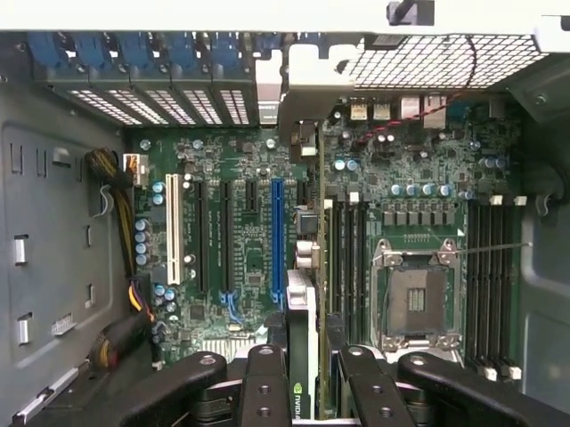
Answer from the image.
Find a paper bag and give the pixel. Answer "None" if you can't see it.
None
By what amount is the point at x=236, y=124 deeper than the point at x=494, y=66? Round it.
approx. 7 cm
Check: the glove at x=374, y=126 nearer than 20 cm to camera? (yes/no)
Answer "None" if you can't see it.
None
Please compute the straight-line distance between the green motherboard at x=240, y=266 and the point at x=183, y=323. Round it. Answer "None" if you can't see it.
approx. 7 cm
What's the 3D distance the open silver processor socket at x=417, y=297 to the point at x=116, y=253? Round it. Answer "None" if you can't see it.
approx. 24 cm
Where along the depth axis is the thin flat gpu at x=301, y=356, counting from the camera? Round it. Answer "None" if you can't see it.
approx. 13 cm
